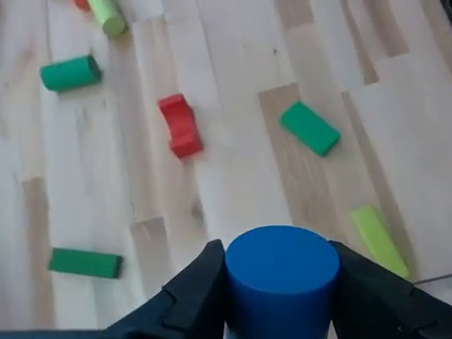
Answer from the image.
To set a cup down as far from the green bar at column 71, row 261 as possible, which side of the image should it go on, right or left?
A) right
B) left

A

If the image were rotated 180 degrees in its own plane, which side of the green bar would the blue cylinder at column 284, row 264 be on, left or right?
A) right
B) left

B

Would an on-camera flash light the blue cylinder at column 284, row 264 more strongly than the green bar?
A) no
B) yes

B

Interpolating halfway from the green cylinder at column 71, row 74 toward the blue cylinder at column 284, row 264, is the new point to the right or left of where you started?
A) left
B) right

B

